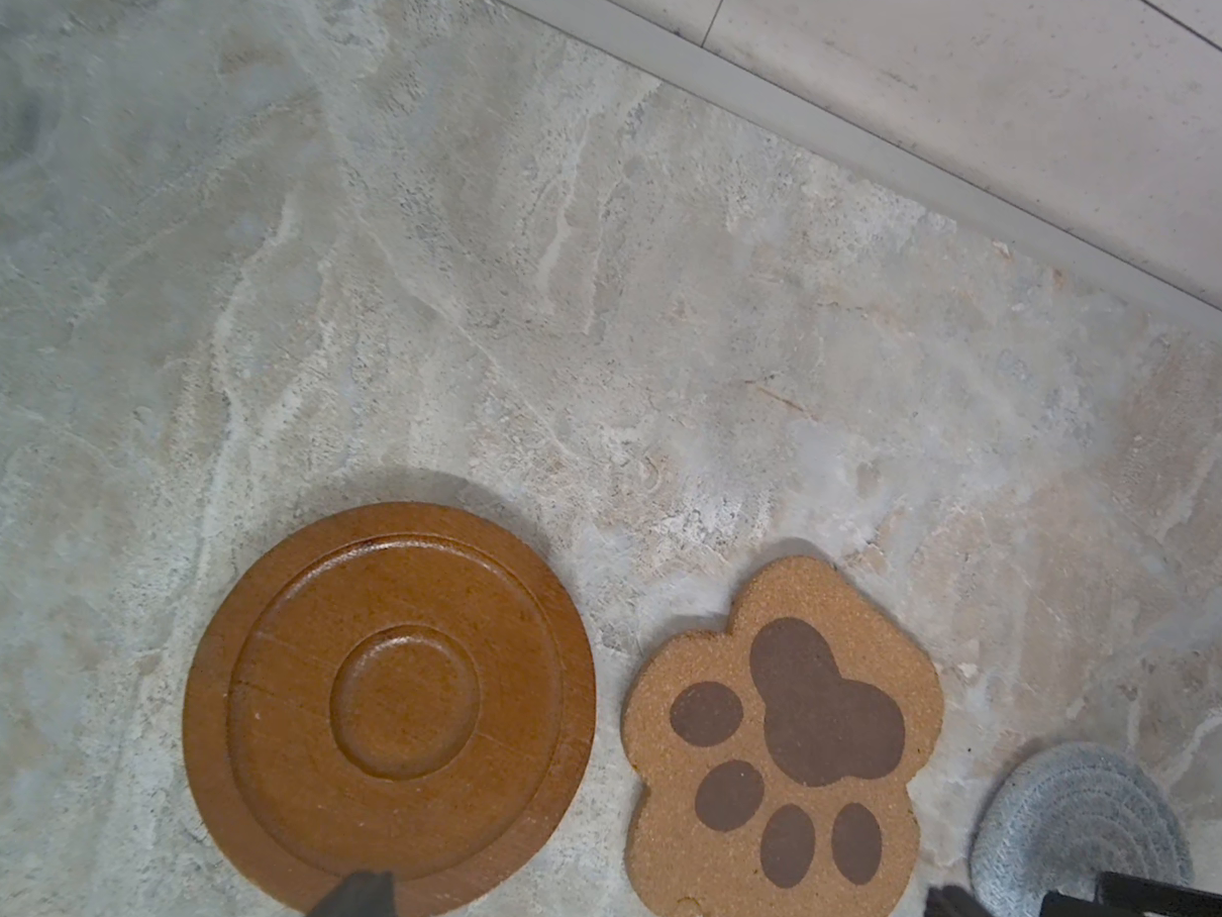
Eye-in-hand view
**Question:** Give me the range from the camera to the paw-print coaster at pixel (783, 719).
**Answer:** 23.2 centimetres, roughly.

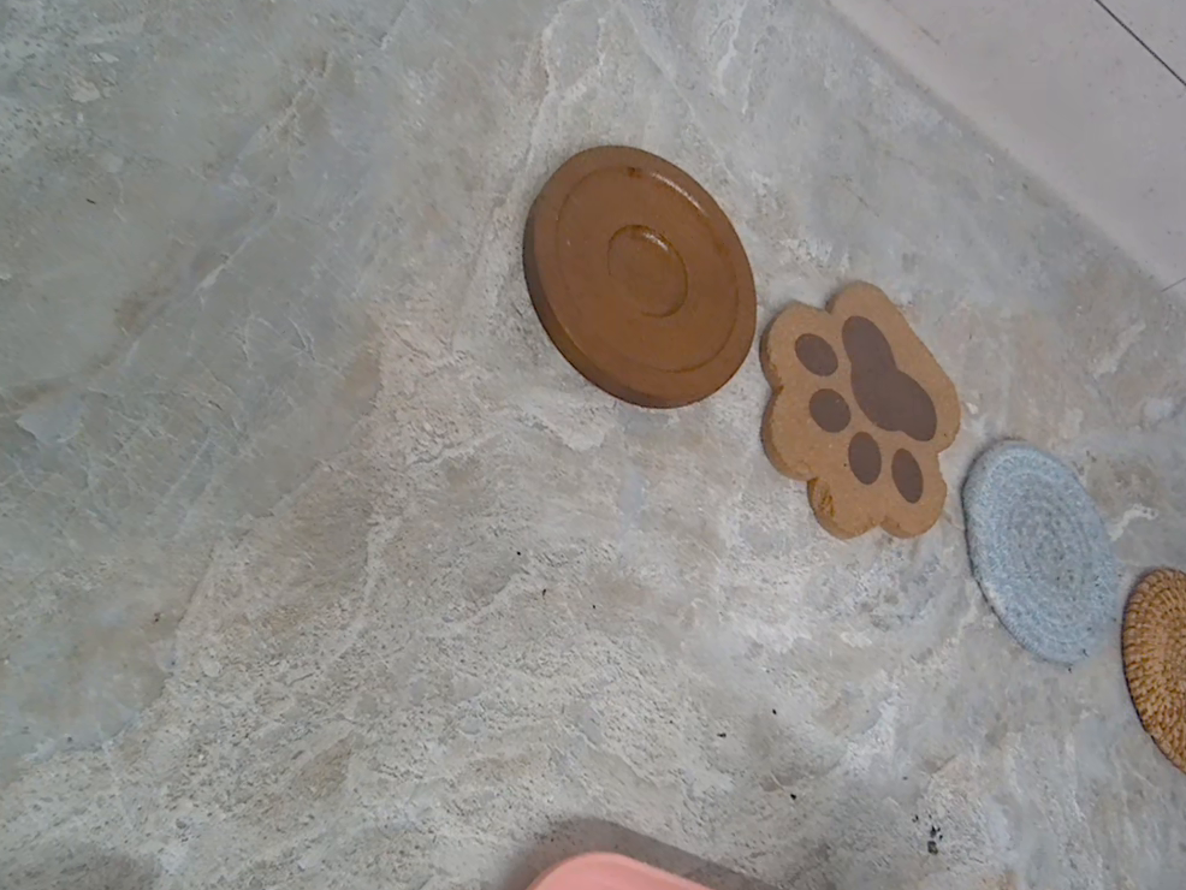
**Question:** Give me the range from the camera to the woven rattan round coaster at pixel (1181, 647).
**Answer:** 44.6 centimetres, roughly.

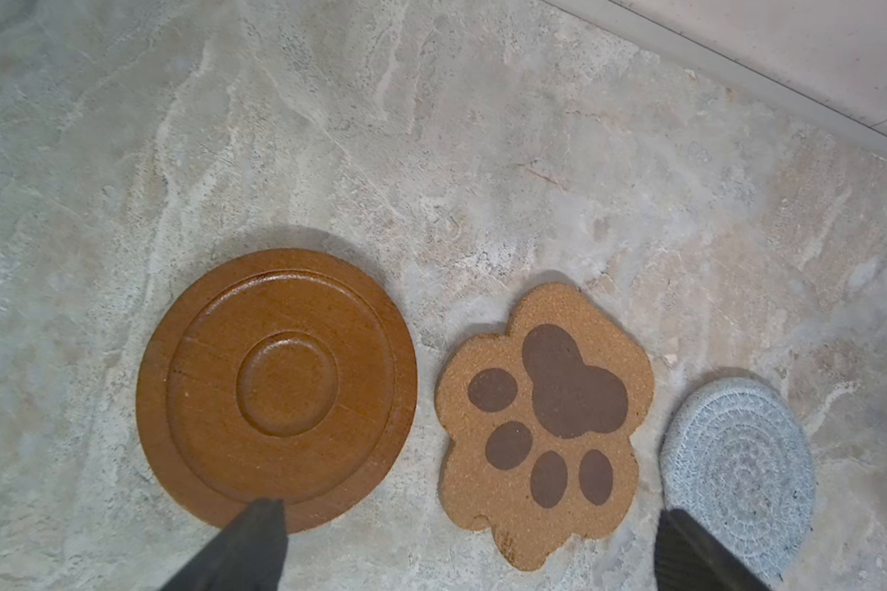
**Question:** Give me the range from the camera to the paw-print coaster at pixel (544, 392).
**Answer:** 24.0 centimetres, roughly.

